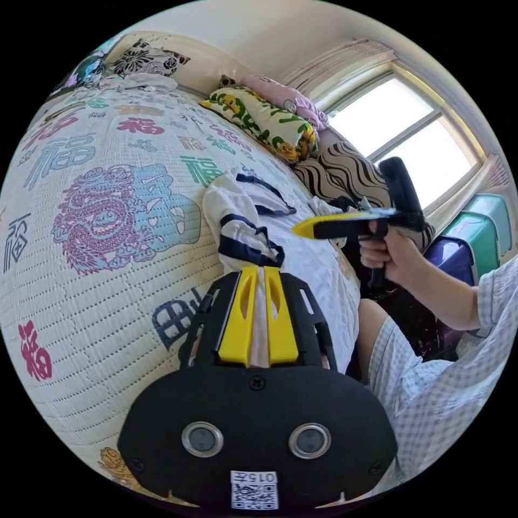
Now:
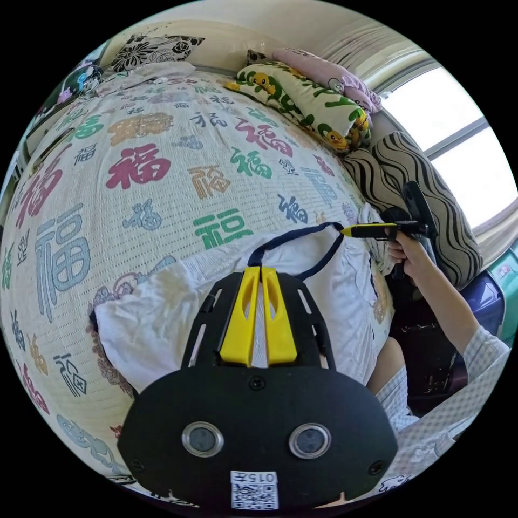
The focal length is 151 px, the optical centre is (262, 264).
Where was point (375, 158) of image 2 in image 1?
[321, 164]
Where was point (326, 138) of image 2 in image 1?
[279, 150]
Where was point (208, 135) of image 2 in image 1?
[190, 124]
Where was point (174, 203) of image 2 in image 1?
[167, 145]
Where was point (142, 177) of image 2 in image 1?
[145, 131]
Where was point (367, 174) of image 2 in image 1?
[315, 177]
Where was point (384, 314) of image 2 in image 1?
[350, 276]
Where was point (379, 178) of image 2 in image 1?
[325, 179]
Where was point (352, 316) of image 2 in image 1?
[318, 256]
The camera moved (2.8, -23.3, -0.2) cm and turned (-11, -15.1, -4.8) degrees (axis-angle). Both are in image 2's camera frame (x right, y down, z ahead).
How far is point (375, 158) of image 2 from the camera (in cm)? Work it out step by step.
In image 1: (321, 164)
Lens distortion: too large to triangulate
Estimated depth ≈ 73.4 cm
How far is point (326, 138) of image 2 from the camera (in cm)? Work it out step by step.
In image 1: (279, 150)
Lens distortion: too large to triangulate
Estimated depth ≈ 73.6 cm
